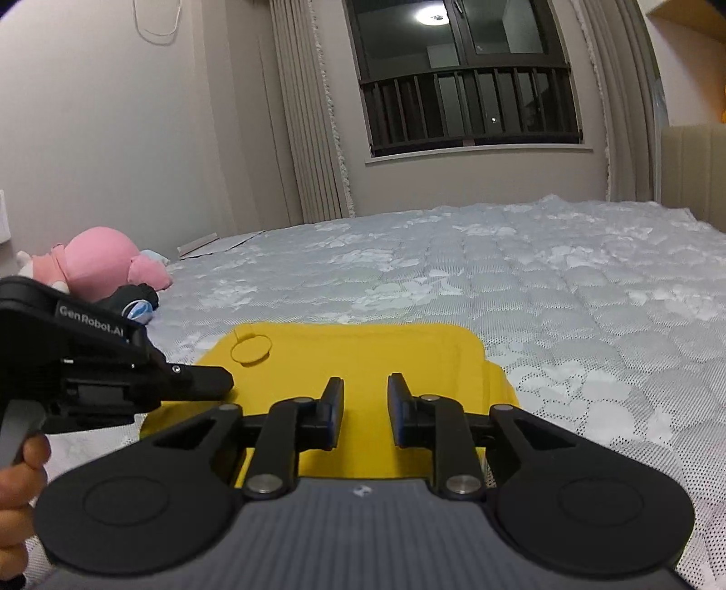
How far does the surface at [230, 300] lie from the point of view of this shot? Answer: I'd estimate 0.570 m.
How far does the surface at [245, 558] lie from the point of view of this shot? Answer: I'd estimate 0.037 m.
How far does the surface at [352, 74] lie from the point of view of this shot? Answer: I'd estimate 1.762 m.
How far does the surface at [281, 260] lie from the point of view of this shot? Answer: I'd estimate 0.794 m.
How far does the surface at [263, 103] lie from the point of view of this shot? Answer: I'd estimate 1.756 m.
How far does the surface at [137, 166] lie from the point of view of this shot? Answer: I'd estimate 0.997 m.
